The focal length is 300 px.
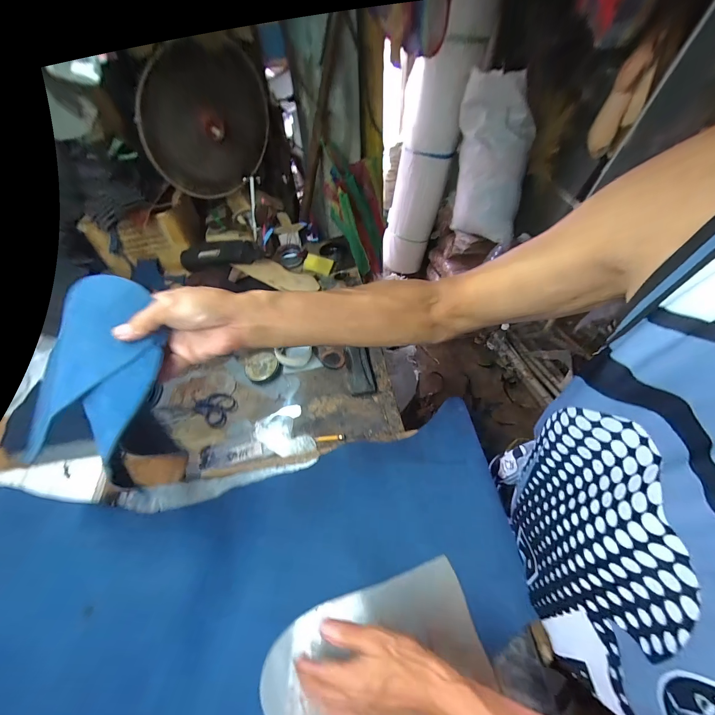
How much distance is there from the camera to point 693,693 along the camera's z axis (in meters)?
0.182

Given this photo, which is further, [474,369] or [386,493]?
[474,369]

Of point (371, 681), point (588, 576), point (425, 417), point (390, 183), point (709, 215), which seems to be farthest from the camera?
point (390, 183)

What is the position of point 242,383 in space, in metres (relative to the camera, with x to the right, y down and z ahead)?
(-0.259, 0.059, 0.681)

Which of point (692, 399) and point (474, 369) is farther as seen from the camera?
point (474, 369)

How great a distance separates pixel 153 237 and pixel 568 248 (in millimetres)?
994

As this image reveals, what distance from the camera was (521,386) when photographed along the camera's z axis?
62.29 inches

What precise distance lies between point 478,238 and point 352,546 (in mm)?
1670

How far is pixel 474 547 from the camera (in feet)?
1.505

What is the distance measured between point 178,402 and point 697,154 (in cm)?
79.2

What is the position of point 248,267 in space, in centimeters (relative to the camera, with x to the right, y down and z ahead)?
(-31.0, -25.7, 86.1)

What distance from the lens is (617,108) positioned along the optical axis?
1.033 metres

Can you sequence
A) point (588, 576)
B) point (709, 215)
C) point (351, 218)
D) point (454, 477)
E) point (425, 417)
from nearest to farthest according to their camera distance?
point (709, 215)
point (588, 576)
point (454, 477)
point (351, 218)
point (425, 417)

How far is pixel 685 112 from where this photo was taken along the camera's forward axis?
3.391ft

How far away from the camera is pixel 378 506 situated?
504mm

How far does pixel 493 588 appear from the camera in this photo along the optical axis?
1.390ft

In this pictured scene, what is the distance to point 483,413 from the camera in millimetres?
1525

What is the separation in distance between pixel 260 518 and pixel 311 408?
0.221 metres

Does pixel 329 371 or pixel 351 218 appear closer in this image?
pixel 329 371

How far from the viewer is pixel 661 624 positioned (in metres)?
0.207

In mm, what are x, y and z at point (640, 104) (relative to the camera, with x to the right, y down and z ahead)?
(939, -837, 1001)

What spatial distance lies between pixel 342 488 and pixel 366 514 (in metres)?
0.057

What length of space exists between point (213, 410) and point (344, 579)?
414 millimetres
